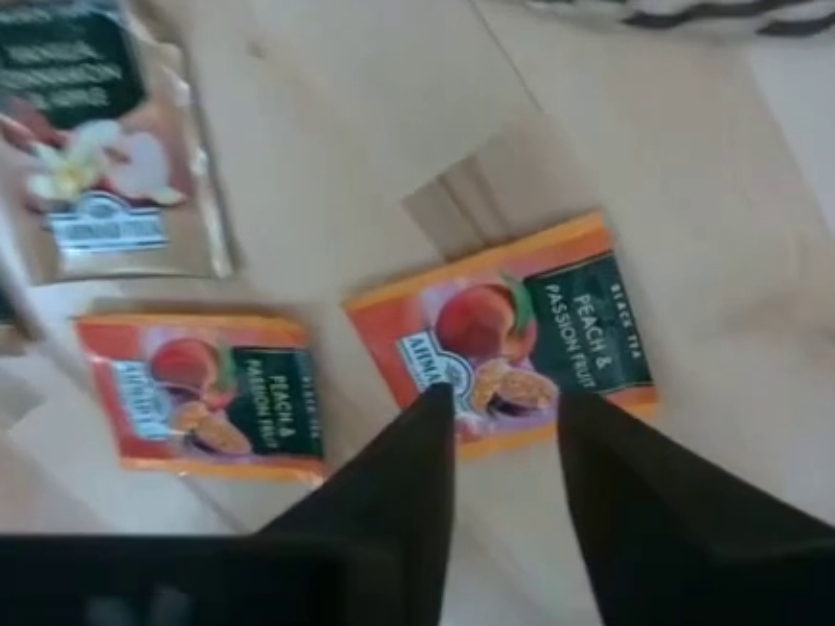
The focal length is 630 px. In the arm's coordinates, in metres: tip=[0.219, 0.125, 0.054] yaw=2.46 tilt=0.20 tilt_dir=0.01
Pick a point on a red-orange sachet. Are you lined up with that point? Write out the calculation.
Red-orange sachet: at (501, 340)
Going straight down, the gripper lands at: (527, 252)
Offset right in the picture: about -0.006 m
Offset up in the picture: about -0.028 m
Picture right, in the arm's axes = (cos(yaw), sin(yaw)) = (cos(2.46), sin(2.46)) = (-0.777, 0.630)
Picture up, in the arm's axes = (-sin(yaw), cos(yaw)) = (-0.630, -0.777)
Move = offset right * picture right + offset up * picture up = -0.006 * (-0.777, 0.630) + (-0.028) * (-0.630, -0.777) = (0.022, 0.018) m
New position = tip + move = (0.219, 0.125) + (0.022, 0.018) = (0.241, 0.143) m
Length of the move = sqrt(0.022^2 + 0.018^2) = 0.028 m
Lined up (within 0.02 m)? 0.028 >= 0.02, so no
